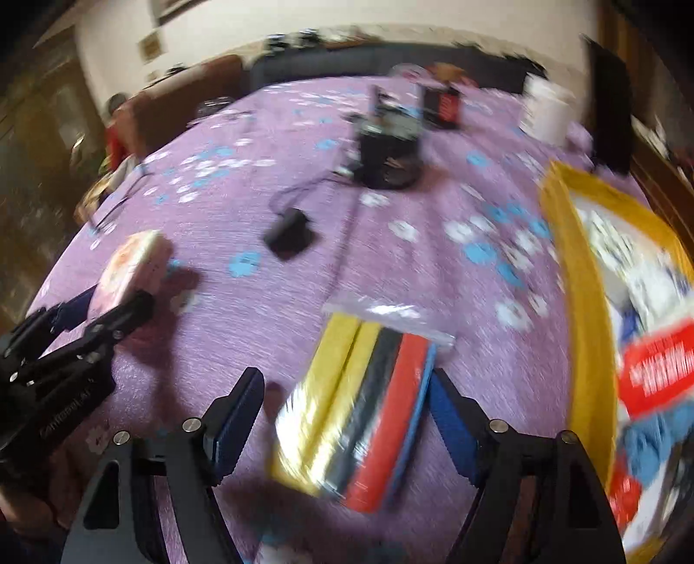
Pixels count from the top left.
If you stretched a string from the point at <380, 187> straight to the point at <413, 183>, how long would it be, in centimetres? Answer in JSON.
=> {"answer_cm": 2.9}
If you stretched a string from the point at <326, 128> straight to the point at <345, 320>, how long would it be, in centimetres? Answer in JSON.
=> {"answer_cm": 29.0}
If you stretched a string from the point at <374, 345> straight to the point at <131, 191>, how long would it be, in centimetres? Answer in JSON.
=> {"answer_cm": 42.5}
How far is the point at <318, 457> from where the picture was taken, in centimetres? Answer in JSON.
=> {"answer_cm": 8.9}
